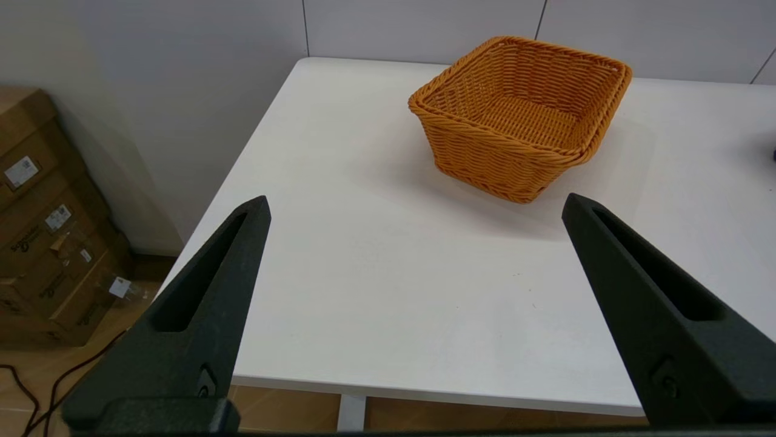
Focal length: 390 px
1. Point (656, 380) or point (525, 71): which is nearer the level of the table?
point (525, 71)
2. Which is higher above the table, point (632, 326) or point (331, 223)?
point (632, 326)
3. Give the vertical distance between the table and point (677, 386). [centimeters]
20.9
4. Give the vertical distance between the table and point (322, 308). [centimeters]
0.0
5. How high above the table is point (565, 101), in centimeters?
2.5
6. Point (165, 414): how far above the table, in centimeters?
22.0
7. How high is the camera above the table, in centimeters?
28.1
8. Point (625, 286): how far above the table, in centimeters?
20.9
